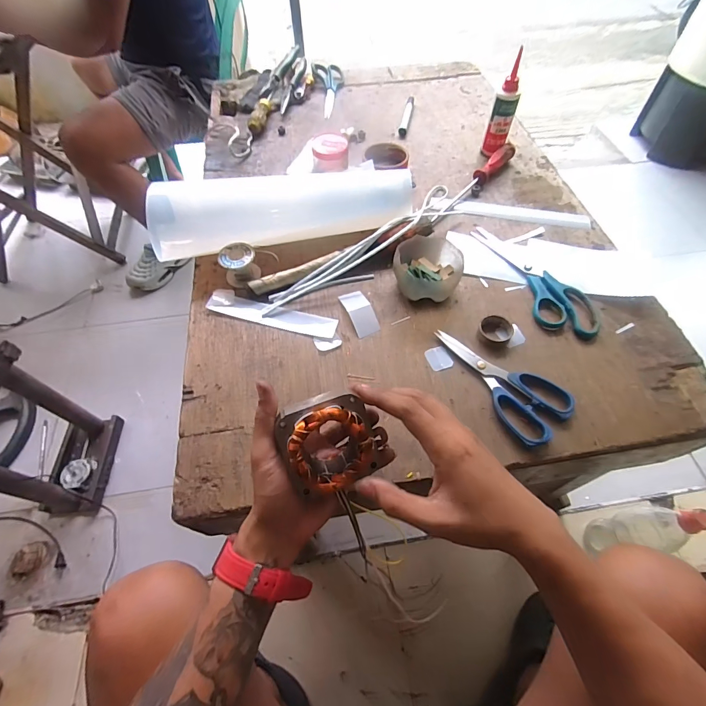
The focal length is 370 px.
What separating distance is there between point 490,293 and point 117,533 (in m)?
1.084

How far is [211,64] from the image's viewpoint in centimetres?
116.4

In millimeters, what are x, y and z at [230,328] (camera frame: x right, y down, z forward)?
(-165, -33, 509)

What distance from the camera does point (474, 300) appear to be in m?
0.528

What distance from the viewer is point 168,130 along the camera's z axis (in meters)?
1.133

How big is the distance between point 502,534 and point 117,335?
4.895 feet

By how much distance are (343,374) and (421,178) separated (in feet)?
1.406

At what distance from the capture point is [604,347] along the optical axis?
0.483 meters

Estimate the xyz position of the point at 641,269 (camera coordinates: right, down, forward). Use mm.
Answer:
(1091, -315, 1415)

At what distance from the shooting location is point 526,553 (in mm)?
272

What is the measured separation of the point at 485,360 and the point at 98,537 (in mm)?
1083

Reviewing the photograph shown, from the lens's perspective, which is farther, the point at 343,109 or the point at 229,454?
the point at 343,109

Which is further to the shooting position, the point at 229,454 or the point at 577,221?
the point at 577,221

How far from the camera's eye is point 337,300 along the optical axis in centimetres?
53.3

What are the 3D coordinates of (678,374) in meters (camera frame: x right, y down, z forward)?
(0.404, 0.027, 0.463)

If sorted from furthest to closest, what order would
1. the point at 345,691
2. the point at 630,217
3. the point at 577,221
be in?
the point at 630,217 > the point at 345,691 > the point at 577,221

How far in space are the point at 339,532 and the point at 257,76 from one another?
113.6cm

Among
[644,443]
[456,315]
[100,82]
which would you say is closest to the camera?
[644,443]

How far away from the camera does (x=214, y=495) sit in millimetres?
396

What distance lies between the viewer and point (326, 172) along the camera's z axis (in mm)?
636

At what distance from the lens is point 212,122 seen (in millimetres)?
798

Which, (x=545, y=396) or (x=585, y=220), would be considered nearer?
(x=545, y=396)

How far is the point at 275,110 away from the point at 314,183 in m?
0.315
